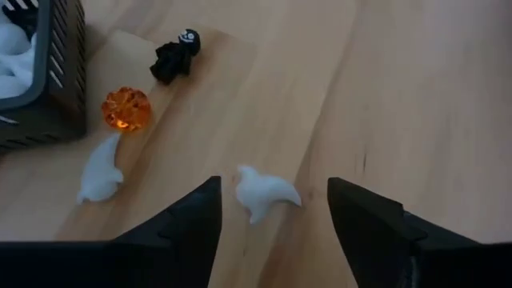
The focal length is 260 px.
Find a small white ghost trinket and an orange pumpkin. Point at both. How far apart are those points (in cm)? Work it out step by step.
Small white ghost trinket: at (266, 193), depth ≈ 12.9 cm
Orange pumpkin: at (125, 110), depth ≈ 13.2 cm
Difference across the image ≈ 8.3 cm
Depth difference = 13.2 − 12.9 = 0.3 cm
Total distance = √(difference across the image² + depth difference²) = √(8.3² + 0.3²) = 8.3 cm
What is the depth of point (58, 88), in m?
0.10
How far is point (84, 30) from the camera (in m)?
0.15
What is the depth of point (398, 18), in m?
0.18
